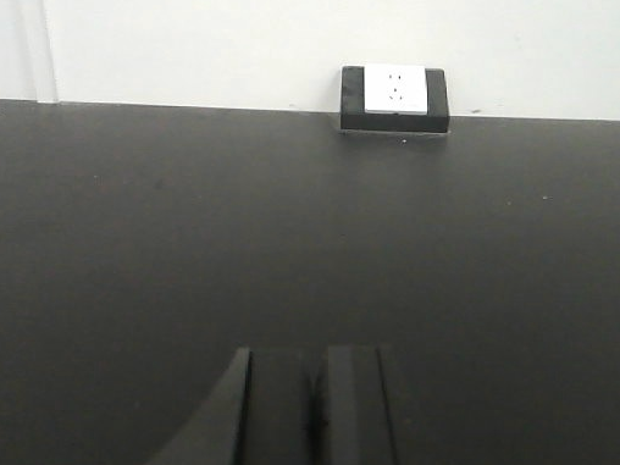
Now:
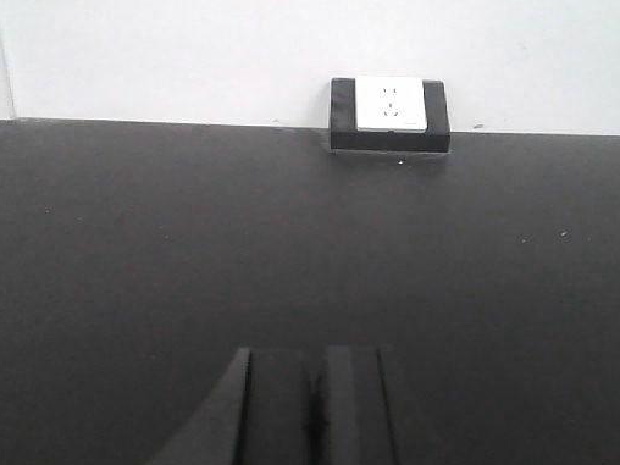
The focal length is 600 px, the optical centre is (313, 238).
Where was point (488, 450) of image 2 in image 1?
[465, 349]
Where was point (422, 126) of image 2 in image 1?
[424, 108]
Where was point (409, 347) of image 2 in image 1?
[405, 280]
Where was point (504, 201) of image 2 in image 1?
[495, 173]
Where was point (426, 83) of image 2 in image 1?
[428, 71]
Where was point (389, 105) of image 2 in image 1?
[394, 90]
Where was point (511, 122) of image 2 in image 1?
[507, 107]
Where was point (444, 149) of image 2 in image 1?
[444, 130]
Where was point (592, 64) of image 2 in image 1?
[580, 54]
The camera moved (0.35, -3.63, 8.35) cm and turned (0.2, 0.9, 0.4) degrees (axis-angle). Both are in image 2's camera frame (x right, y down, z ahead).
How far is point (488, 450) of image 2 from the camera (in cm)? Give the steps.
Match in image 1: (465, 349)
Lens distortion: small
Without the rotation = (465, 349) rotated by (-0.2, -0.9, -0.4) degrees = (456, 350)
Parallax in y = 350 - 450 = -100 px
Pixels from centre = 350 - 238 = 112 px
Depth = (focal length * move down - pixels from centre * move ahead) / parallax = (600 * (-3.63) - 112 * 8.35) / (-100) = (-2178 - 935.2) / (-100) = -3113.2 / (-100) = 31.1 cm
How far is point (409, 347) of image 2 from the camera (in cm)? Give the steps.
Match in image 1: (405, 280)
Lens distortion: small
Without the rotation = (405, 280) rotated by (-0.2, -0.9, -0.4) degrees = (396, 281)
Parallax in y = 281 - 347 = -66 px
Pixels from centre = 281 - 238 = 43 px
Depth = (focal length * move down - pixels from centre * move ahead) / parallax = (600 * (-3.63) - 43 * 8.35) / (-66) = (-2178 - 359.05) / (-66) = -2537.05 / (-66) = 38.4 cm
